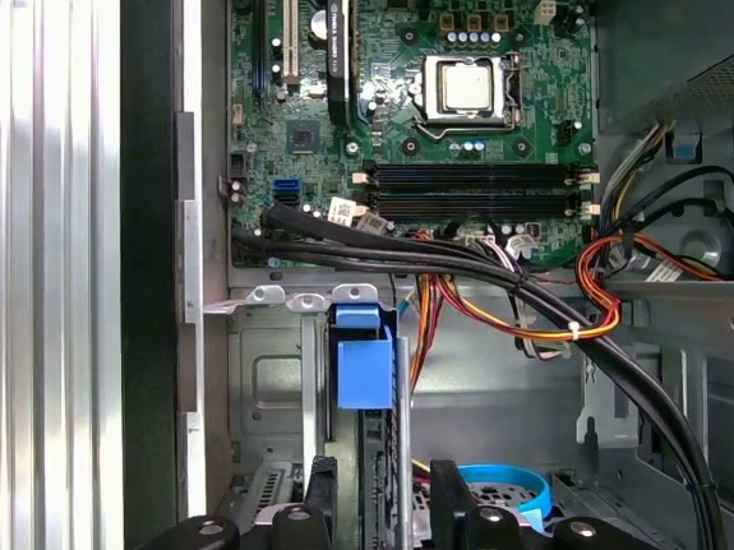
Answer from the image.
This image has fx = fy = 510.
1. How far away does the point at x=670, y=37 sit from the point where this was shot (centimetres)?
27.8
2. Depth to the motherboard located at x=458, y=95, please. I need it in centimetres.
33.6
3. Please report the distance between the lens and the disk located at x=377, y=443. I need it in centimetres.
19.7
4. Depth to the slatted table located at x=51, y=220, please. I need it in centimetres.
34.0
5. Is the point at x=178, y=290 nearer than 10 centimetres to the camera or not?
no
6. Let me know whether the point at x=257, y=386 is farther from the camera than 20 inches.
no
